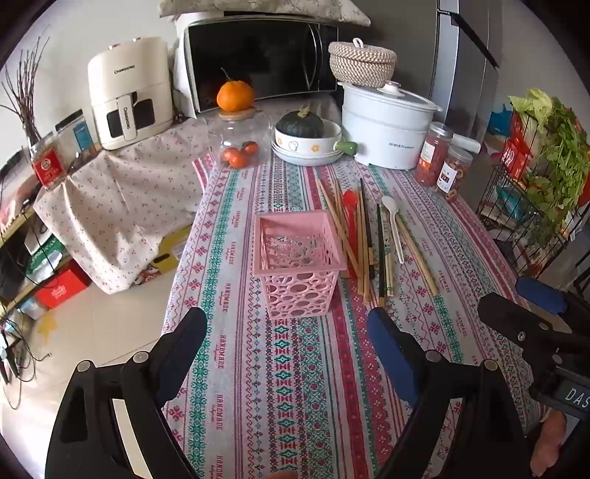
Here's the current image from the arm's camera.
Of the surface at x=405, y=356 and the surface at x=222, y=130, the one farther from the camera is the surface at x=222, y=130.
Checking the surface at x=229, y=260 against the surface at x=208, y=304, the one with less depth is the surface at x=208, y=304.
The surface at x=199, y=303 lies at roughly 26.9 centimeters from the camera.
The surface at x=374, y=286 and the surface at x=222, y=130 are 42.8 centimeters apart.
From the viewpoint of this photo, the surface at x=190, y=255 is 32.1 centimeters away.
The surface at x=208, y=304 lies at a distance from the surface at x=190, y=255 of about 9.2 centimeters.
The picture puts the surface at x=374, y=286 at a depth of 28.4 centimeters.
